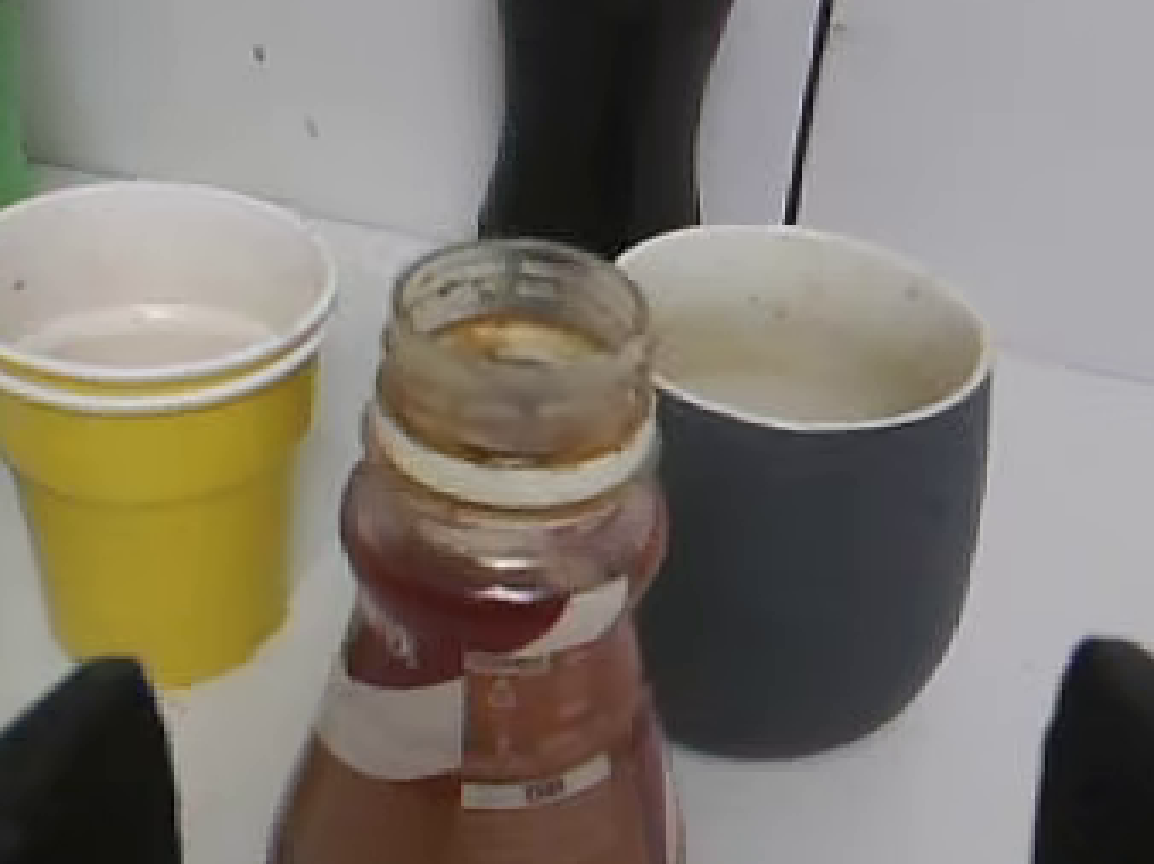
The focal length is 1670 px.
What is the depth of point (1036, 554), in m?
0.397
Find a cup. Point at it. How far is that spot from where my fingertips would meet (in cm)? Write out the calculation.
Where the fingertips would meet: at (619, 788), depth ≈ 12.1 cm
Cup: at (821, 363), depth ≈ 35.7 cm
Ahead = object depth - fingertip depth = 35.7 - 12.1 = 23.6 cm
Right of the fingertips ≈ 4.1 cm
Down from the fingertips ≈ -4.1 cm
Straight-line distance = √(ahead² + right² + down²) = √(23.6² + 4.1² + (-4.1)²) = 24.3 cm
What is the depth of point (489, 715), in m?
0.183
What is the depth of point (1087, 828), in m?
0.111
